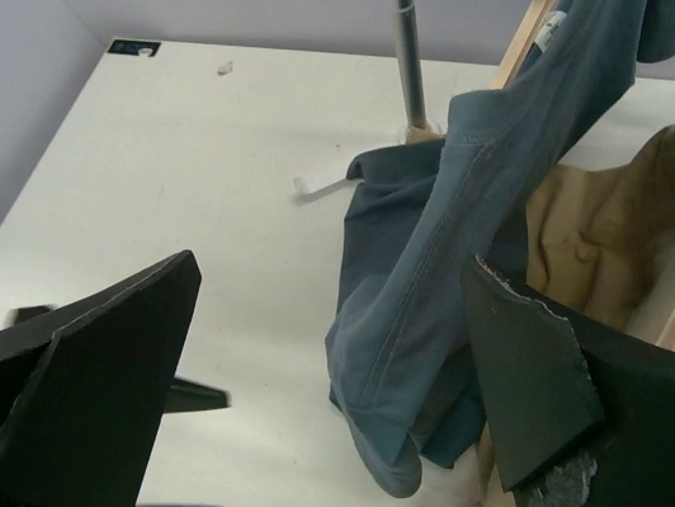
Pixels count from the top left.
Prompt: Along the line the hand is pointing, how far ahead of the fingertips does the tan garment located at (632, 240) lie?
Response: 198 millimetres

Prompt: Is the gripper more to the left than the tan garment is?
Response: Yes

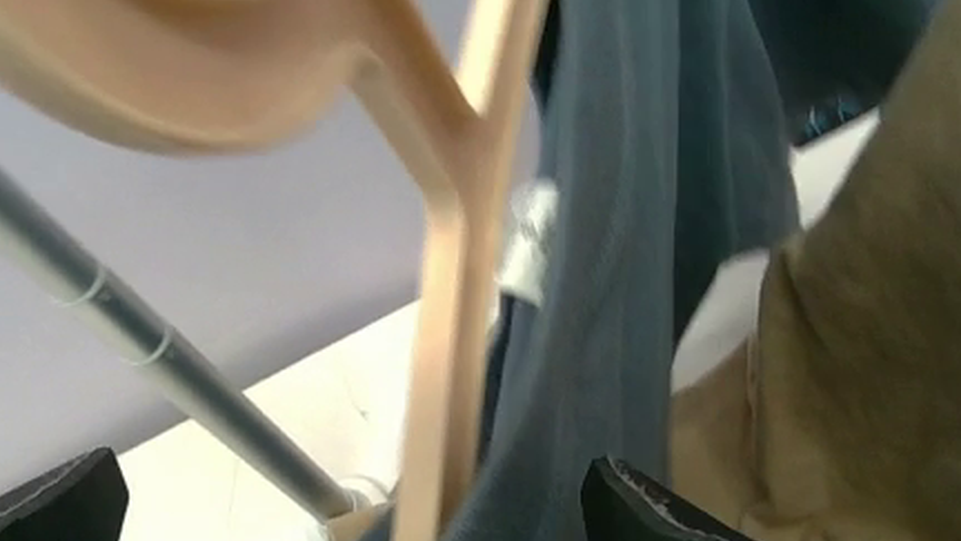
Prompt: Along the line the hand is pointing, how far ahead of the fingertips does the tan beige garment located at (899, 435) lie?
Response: 117 millimetres

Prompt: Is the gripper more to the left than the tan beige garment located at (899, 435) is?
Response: Yes

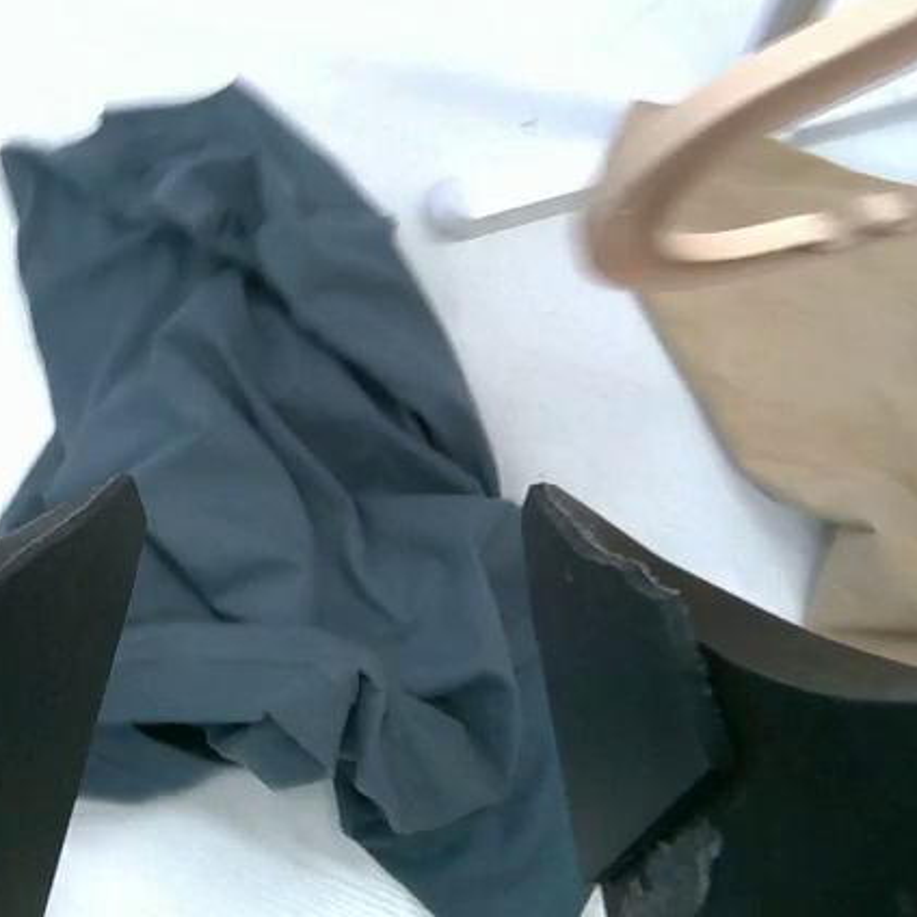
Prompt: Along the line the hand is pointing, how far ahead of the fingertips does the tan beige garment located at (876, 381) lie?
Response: 204 millimetres

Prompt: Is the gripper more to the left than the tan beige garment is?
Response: Yes

